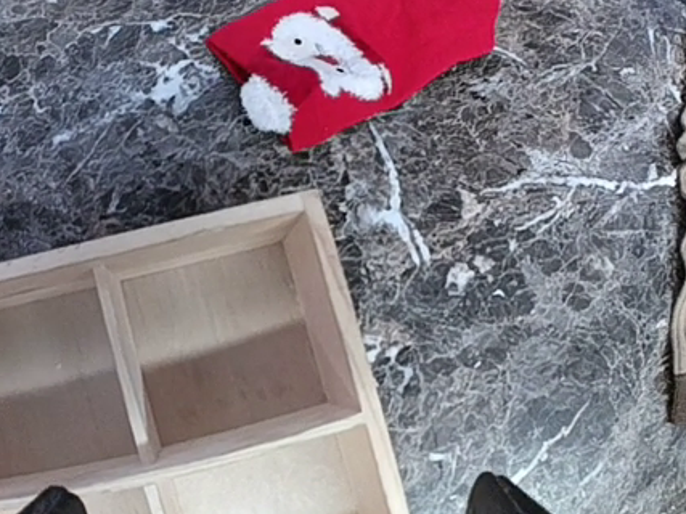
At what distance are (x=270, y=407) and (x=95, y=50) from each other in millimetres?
182

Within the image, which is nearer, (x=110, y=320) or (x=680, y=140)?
(x=110, y=320)

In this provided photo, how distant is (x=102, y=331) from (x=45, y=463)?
6.2 cm

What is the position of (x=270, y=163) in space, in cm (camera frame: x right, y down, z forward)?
(-3.2, -4.2, 24.2)

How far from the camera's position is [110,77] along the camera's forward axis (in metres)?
0.230

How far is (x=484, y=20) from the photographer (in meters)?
0.276

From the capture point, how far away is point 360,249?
0.803 ft

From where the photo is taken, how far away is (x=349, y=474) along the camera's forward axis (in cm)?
21.9

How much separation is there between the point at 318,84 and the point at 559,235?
0.474 feet

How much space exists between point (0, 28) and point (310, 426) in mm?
235

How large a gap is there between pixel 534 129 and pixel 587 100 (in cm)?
5.0

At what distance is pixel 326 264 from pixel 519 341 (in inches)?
4.84

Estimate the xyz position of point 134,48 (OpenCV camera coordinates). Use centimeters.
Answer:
(-9.7, -9.9, 23.5)

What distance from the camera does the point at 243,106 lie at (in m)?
0.242

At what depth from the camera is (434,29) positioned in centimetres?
26.5

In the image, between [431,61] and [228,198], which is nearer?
[228,198]

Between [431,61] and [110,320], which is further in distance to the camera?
[431,61]

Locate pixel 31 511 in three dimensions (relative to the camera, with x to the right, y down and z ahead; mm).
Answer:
(-48, 42, 72)

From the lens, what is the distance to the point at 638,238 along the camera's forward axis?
0.948ft

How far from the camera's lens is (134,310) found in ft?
0.701

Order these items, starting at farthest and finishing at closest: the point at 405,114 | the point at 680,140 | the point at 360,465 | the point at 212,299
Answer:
the point at 680,140
the point at 405,114
the point at 212,299
the point at 360,465

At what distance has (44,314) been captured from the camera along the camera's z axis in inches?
8.02

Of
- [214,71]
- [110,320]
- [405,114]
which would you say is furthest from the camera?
[405,114]
